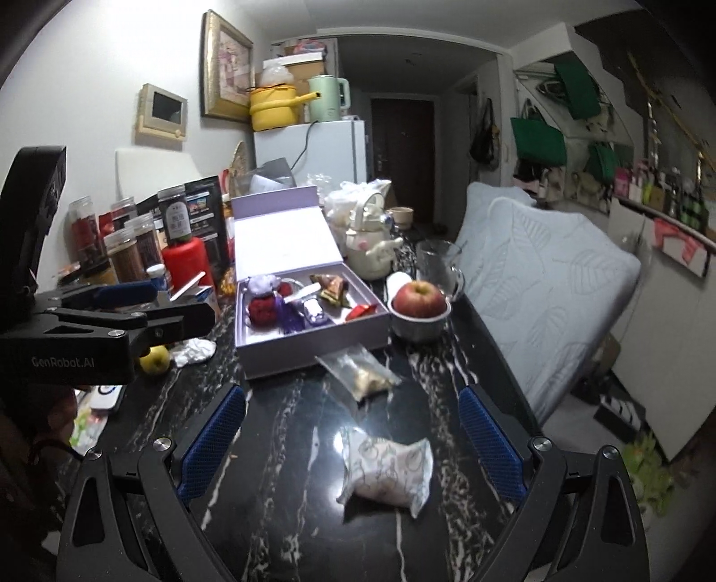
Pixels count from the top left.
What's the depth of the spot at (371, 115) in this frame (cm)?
323.2 centimetres
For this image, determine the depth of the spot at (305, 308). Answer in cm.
42.9 centimetres
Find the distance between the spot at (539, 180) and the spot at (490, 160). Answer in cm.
48.5 centimetres
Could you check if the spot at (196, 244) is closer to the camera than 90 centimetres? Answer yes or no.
Yes
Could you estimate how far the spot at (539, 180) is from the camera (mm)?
1514 millimetres
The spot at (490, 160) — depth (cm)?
183.5 centimetres
